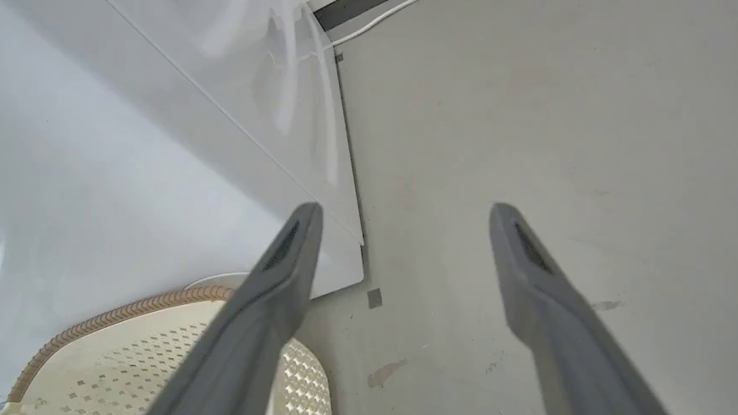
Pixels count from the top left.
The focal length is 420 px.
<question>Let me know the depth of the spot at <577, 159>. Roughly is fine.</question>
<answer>Approximately 44 cm.</answer>
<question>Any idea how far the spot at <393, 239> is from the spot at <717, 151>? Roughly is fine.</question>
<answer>Approximately 35 cm.</answer>
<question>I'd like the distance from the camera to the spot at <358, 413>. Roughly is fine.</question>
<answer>Approximately 41 cm.</answer>
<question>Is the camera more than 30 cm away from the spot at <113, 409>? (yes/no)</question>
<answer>Yes.</answer>
